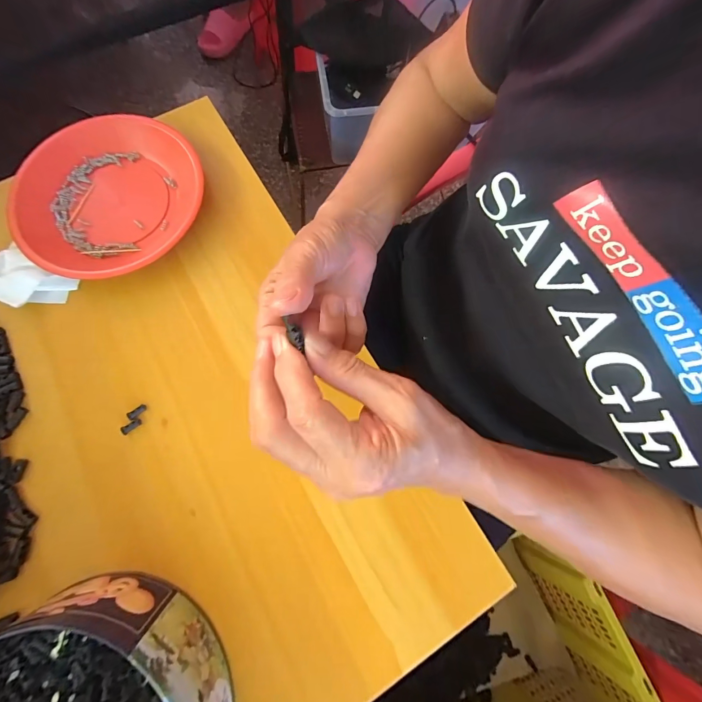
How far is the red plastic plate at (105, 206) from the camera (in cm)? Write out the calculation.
Opposite edges: (8, 196), (203, 196)
True span ≈ 21.2 cm
Apparent span = 203 − 8 = 195 px
Focal length ≈ 350 px
Depth = focal length × true span ÷ apparent span = 350 × 21.2 ÷ 195 = 38.1 cm
